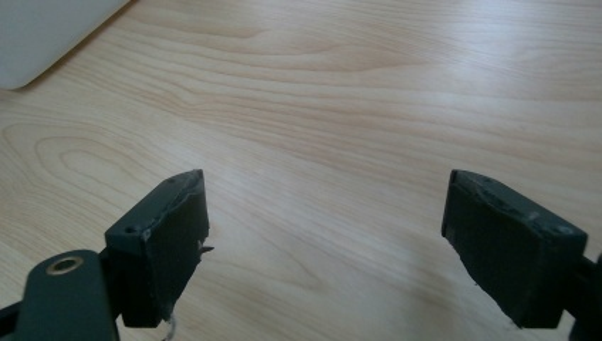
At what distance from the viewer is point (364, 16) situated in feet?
0.650

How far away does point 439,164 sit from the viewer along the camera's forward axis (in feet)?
0.438

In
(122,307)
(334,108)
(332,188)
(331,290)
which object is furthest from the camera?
(334,108)

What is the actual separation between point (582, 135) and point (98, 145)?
0.232 m

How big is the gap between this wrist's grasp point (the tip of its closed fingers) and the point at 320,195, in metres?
0.020

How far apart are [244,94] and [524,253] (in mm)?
145

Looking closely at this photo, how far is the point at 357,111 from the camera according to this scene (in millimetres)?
155

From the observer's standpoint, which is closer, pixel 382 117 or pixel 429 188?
pixel 429 188

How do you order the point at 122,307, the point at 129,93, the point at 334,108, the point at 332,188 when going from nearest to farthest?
the point at 122,307 < the point at 332,188 < the point at 334,108 < the point at 129,93

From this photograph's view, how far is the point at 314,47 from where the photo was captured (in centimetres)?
18.6

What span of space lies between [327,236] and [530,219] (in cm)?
7.0

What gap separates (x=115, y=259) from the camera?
0.207 ft

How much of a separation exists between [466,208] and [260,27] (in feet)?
0.577

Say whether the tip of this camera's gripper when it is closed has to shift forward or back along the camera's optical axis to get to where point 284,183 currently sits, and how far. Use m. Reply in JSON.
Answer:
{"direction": "forward", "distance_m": 0.025}

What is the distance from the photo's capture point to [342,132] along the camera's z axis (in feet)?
0.488

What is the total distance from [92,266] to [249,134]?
0.336 feet

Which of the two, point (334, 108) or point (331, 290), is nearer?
point (331, 290)

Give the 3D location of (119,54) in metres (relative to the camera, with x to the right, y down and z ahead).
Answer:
(-0.121, -0.078, 0.206)

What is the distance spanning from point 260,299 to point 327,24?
0.167 meters

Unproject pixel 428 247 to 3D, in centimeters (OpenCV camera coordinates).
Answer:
(4.8, 2.9, 11.5)

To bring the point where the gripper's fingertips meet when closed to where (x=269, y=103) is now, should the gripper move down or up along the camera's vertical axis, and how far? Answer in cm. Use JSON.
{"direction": "up", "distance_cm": 4.2}

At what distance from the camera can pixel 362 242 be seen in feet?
0.390

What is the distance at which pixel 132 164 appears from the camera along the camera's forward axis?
0.153 m

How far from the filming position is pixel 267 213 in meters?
0.130

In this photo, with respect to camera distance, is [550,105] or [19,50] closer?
[550,105]

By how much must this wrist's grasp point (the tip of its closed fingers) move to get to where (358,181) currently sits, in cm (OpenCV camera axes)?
(1.6, -0.2, 2.1)

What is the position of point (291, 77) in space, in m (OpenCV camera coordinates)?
(-0.005, -0.052, 0.174)
